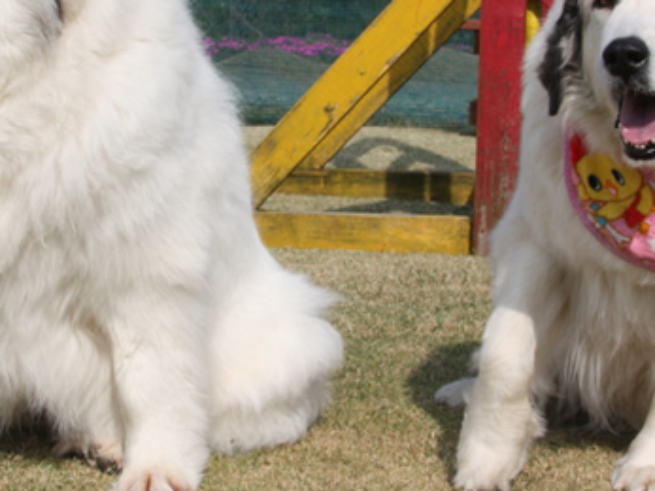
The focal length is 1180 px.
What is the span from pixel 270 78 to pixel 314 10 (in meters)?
0.87

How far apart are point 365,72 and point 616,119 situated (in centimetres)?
280

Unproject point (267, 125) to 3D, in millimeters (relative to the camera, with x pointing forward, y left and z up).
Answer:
(12029, 619, 1217)

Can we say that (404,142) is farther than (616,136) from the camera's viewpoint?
Yes

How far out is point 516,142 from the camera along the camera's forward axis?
540 cm

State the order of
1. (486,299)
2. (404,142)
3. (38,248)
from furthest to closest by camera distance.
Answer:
(404,142) > (486,299) > (38,248)

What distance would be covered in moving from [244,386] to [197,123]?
0.69 m

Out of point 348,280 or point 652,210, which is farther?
point 348,280

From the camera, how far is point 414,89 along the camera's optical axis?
40.6 feet

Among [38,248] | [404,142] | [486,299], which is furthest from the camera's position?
[404,142]

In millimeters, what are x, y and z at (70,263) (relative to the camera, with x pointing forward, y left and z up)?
(2671, 590, -41)

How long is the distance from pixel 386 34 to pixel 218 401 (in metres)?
2.86

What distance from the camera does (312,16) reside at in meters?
12.5

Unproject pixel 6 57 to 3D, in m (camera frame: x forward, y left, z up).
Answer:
(2.61, 0.72, 0.42)

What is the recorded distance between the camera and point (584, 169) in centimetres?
290

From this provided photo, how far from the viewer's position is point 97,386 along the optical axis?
9.30 ft

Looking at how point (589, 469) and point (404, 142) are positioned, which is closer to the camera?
point (589, 469)

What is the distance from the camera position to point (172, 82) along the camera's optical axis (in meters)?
2.78

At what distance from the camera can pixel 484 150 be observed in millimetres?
5397

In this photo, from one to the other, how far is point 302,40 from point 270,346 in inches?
377

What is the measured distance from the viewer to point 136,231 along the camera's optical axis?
269 centimetres

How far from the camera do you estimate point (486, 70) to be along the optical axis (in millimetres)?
5369

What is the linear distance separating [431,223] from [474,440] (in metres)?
2.84
